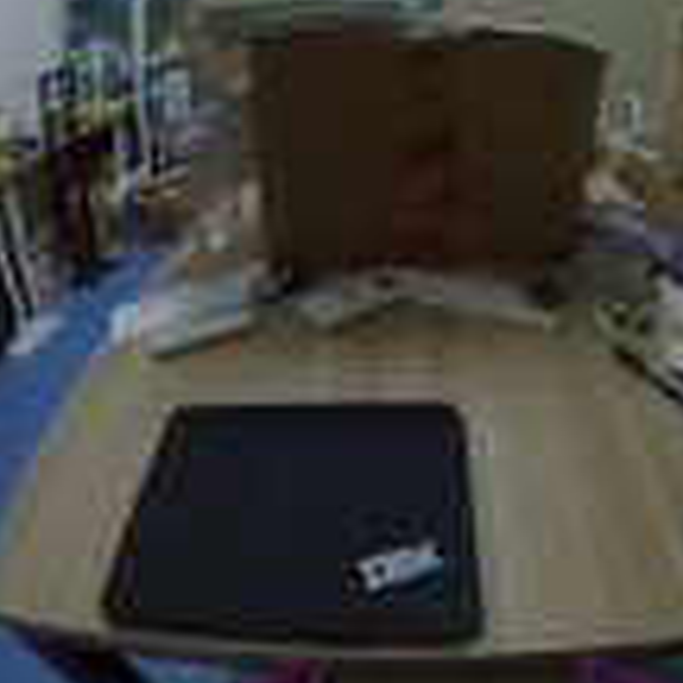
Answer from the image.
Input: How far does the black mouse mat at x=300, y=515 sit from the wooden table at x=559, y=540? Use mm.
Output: Close to 184 mm.
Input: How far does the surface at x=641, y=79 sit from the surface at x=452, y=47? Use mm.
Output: Close to 3472 mm.
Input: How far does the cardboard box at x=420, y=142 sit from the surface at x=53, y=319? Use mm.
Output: Close to 2176 mm.
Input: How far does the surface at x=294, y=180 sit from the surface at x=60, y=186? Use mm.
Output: Close to 2292 mm.
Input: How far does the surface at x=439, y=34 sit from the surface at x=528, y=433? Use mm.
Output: Close to 444 mm.
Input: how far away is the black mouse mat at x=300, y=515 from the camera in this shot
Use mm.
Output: Approximately 376 mm.
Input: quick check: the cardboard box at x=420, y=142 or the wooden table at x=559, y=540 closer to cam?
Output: The wooden table is the nearer one.
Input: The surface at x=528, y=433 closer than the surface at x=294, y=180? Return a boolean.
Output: True
